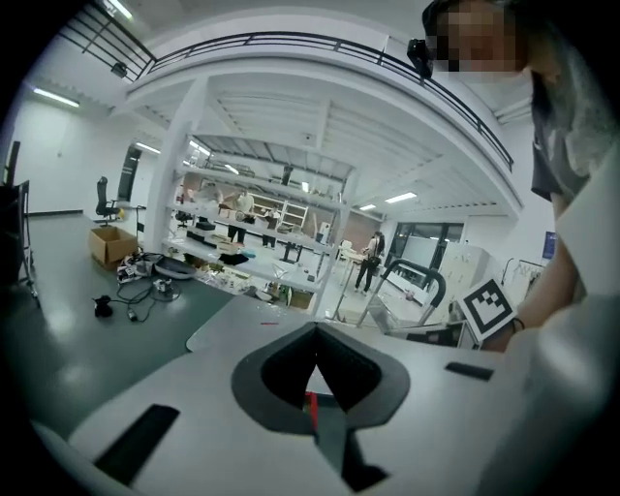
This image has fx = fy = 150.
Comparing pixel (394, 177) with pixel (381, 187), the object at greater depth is pixel (381, 187).
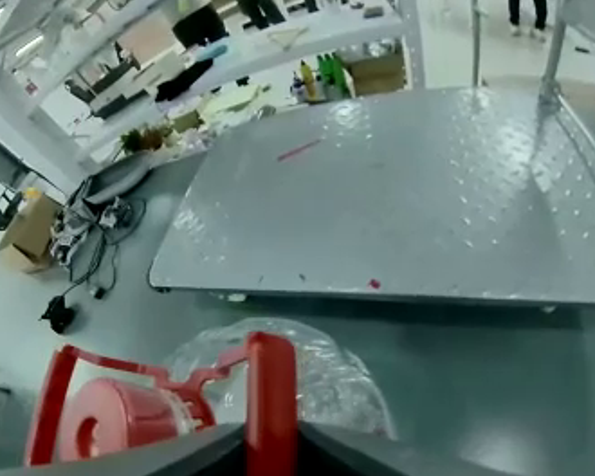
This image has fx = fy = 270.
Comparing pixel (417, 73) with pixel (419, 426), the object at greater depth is pixel (417, 73).
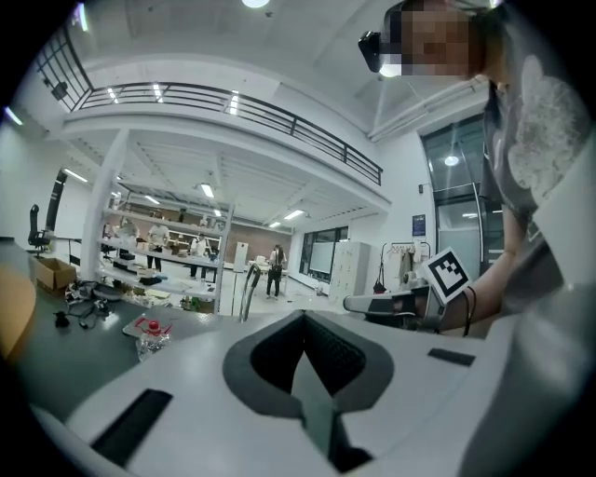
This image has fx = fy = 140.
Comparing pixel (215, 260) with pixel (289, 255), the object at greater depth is pixel (289, 255).
